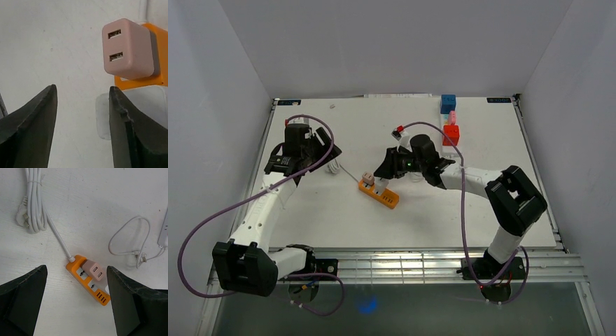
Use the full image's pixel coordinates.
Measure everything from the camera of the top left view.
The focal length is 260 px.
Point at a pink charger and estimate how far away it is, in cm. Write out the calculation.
Location: (125, 47)
Endpoints: (126, 18), (132, 78)
Size in the image = sqrt((132 - 126)^2 + (78 - 18)^2) = 60 px
Physical size: about 4.6 cm
Depth = focal length * physical size / size in the image = 260 * 4.6 / 60 = 19.9 cm
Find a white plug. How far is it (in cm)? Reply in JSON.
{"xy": [153, 106], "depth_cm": 15.6}
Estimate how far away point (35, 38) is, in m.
0.388
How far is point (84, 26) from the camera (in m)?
0.324
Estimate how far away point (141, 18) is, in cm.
26.6
